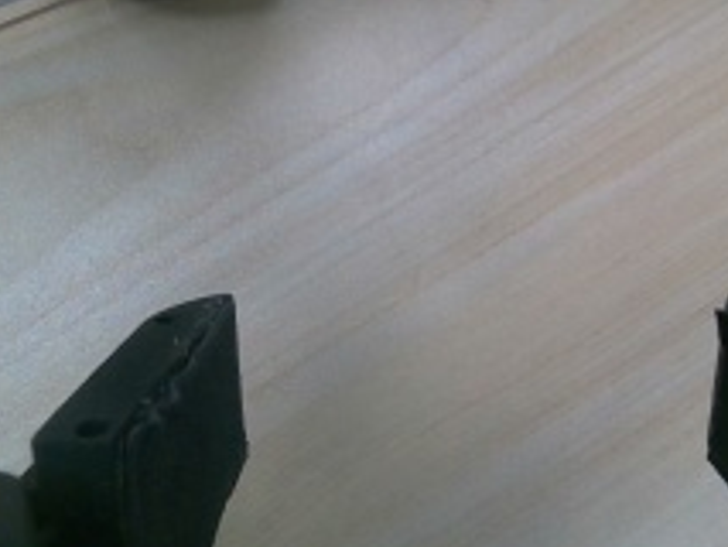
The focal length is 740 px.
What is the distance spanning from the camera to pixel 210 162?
0.492ft

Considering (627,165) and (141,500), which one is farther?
(627,165)

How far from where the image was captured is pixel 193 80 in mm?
152

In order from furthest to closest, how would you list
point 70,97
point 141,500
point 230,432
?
point 70,97
point 230,432
point 141,500

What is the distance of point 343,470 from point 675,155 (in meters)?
0.10

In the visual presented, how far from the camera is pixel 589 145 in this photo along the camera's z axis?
0.540 ft

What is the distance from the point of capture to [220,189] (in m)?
0.15

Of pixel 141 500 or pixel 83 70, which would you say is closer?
pixel 141 500

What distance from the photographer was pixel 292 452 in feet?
0.47

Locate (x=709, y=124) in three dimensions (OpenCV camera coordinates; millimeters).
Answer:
(81, -35, 171)

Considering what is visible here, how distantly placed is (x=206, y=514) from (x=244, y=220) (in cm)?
7.3

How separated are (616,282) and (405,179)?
52mm

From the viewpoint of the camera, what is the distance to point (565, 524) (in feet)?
0.49

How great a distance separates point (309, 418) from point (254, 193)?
46 millimetres

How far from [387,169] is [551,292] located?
0.143ft

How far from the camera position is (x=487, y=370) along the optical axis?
152mm

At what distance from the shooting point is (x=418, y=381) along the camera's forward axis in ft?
0.49

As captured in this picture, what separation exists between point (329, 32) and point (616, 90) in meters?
0.07

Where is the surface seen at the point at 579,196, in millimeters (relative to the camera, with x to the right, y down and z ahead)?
(48, -17, 162)

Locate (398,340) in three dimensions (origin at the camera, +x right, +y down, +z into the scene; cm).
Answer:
(0.7, 1.4, 15.0)

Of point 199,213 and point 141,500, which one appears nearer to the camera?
point 141,500

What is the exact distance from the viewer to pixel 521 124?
163 mm

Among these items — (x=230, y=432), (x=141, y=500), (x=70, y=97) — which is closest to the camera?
(x=141, y=500)
